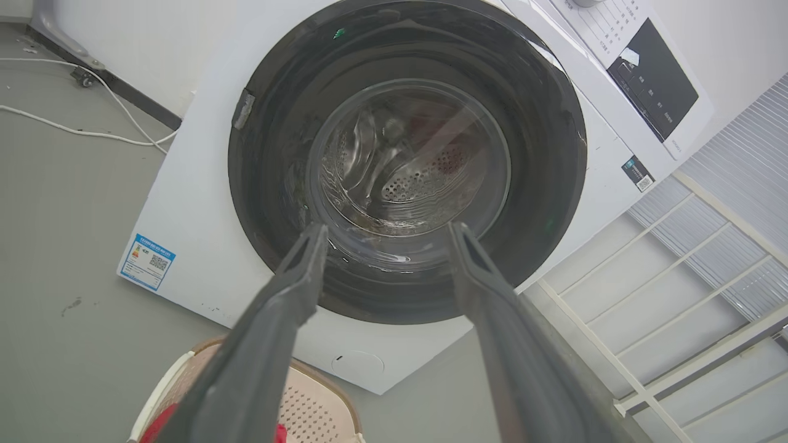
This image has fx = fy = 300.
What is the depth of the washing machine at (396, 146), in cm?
44.7
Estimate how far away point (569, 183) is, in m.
0.421
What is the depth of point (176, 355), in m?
0.523
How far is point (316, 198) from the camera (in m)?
0.496
